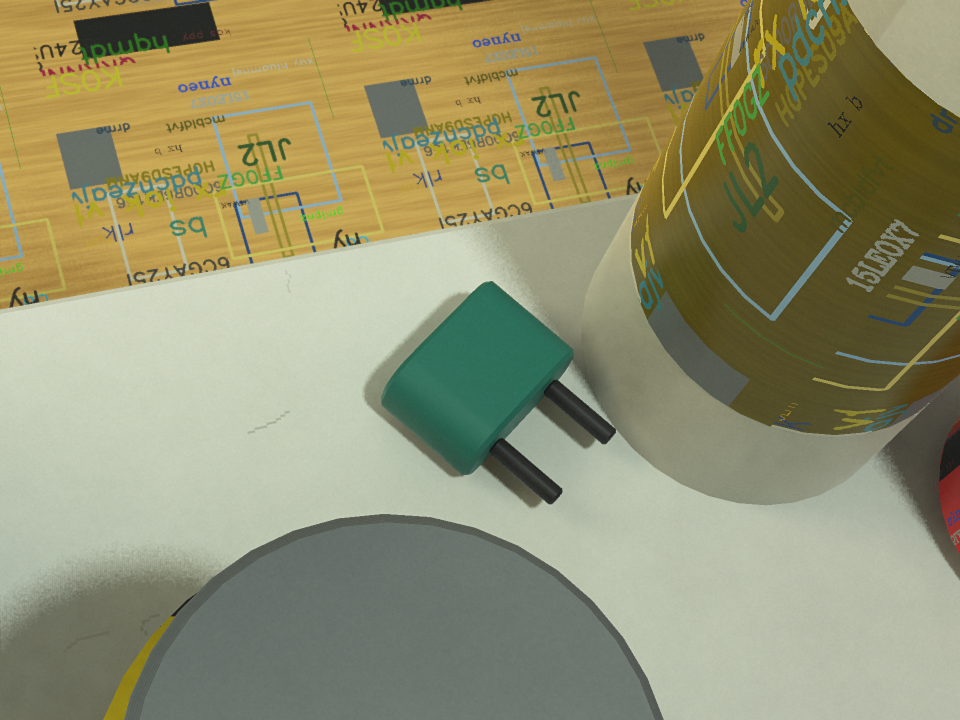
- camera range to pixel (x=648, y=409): 40.6 cm
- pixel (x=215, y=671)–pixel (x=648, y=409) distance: 16.9 cm
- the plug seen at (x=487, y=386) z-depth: 39.9 cm
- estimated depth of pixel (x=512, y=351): 40.4 cm
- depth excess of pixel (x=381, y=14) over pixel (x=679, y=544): 83.4 cm
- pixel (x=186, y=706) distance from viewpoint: 25.4 cm
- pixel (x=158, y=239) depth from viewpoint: 114.7 cm
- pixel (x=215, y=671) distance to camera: 25.7 cm
